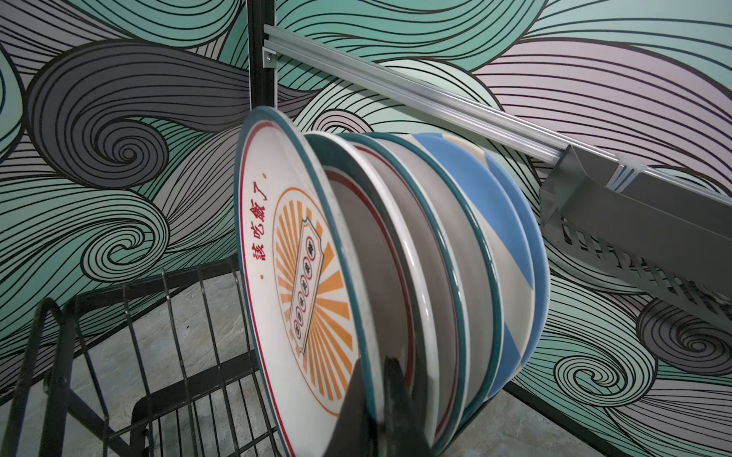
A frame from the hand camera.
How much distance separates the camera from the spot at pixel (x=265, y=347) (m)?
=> 0.210m
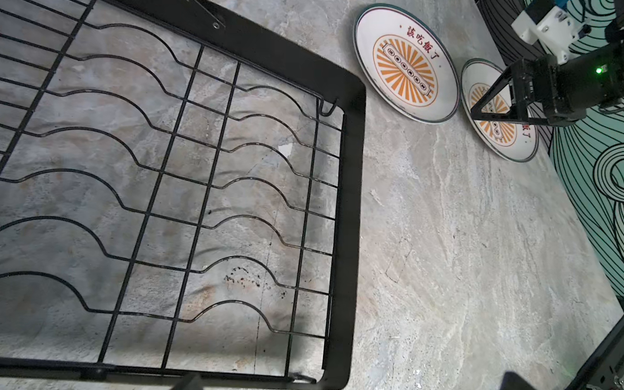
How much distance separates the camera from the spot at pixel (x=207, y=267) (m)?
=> 0.268m
